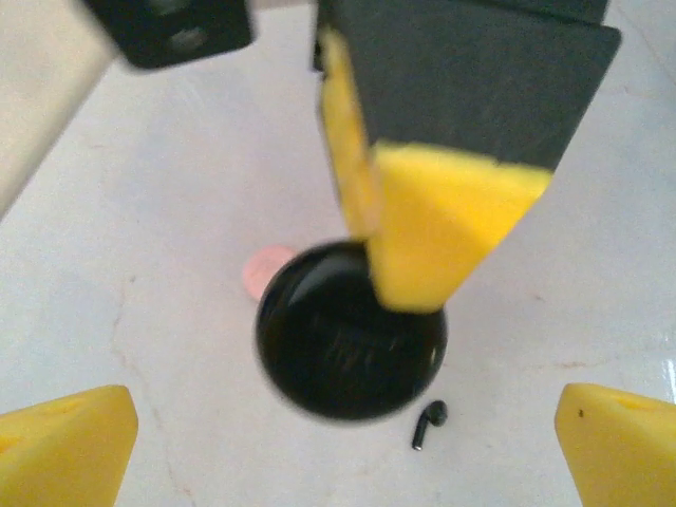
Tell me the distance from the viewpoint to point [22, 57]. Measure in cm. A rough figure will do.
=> 52 cm
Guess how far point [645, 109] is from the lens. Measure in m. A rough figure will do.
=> 0.33 m
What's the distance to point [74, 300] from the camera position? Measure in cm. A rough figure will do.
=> 38 cm
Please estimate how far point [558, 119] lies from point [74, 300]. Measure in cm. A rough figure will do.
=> 43 cm
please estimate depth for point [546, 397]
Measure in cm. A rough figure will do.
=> 25 cm
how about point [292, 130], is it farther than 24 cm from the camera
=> Yes
